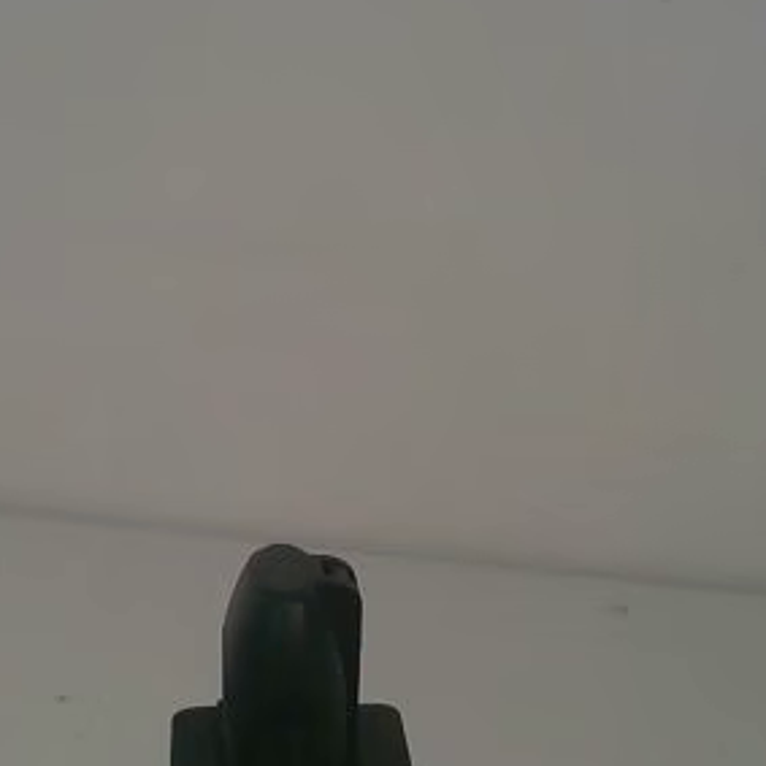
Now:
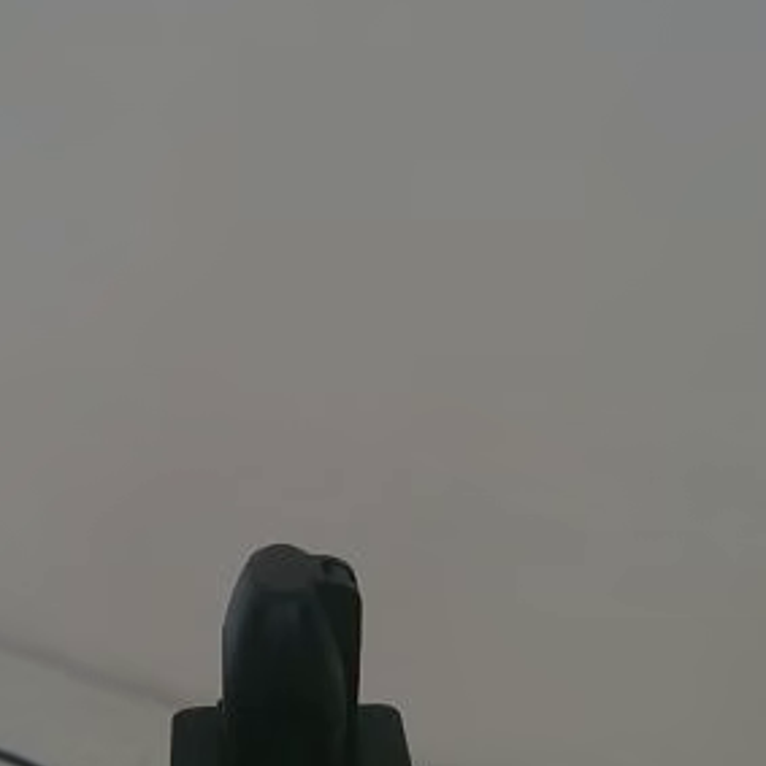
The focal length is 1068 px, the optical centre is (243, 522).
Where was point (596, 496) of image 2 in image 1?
[145, 241]
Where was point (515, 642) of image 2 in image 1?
[97, 370]
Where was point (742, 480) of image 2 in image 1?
[248, 219]
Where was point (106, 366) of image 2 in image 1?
out of view
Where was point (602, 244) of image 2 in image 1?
[128, 30]
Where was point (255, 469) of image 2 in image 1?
out of view
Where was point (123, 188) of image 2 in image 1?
out of view
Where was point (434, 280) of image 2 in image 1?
out of view
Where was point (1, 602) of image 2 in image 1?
out of view
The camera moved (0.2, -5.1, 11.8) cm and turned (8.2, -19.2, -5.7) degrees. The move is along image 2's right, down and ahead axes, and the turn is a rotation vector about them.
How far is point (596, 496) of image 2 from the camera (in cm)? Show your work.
Same point in image 1: (145, 241)
Lens distortion: small
With the camera's turn undone = (145, 241) rotated by (-8.2, 19.2, 5.7) degrees = (528, 405)
Shift in y = 405 - 496 = -91 px
Pixels from centre = 405 - 522 = -117 px
Depth = (focal length × move down - pixels from centre × move ahead) / shift = (1068 × (-5.1) - (-117) × 11.8) / (-91) = (-5446.8 - (-1380.6)) / (-91) = -4066.2 / (-91) = 44.7 cm
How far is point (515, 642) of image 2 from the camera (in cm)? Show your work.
Same point in image 1: (97, 370)
Lens distortion: small
With the camera's turn undone = (97, 370) rotated by (-8.2, 19.2, 5.7) degrees = (467, 528)
Shift in y = 528 - 642 = -114 px
Pixels from centre = 528 - 522 = 6 px
Depth = (focal length × move down - pixels from centre × move ahead) / shift = (1068 × (-5.1) - 6 × 11.8) / (-114) = (-5446.8 - 70.8) / (-114) = -5517.6 / (-114) = 48.4 cm
